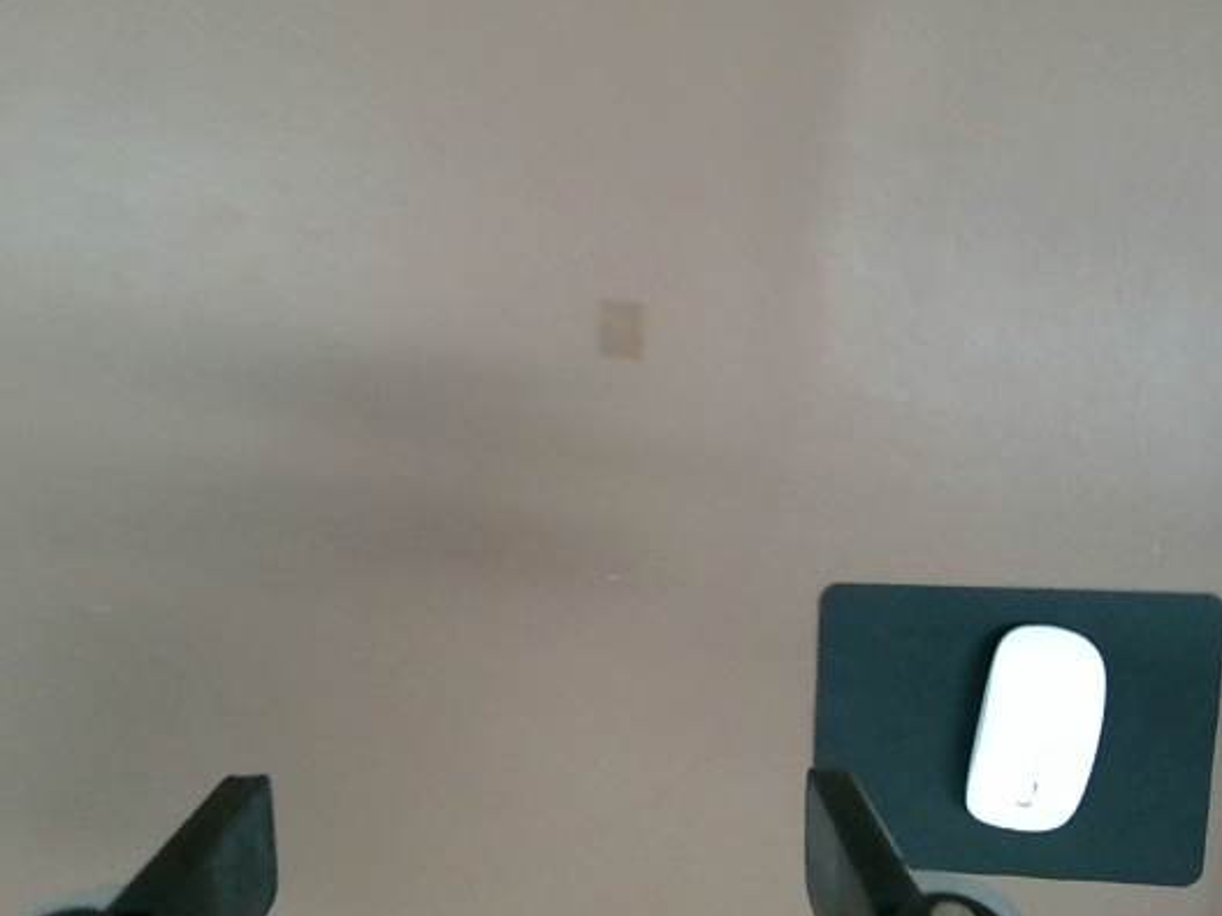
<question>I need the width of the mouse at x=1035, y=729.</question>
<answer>Around 2.4 inches</answer>
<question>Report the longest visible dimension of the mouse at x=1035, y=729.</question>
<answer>Around 4.4 inches</answer>
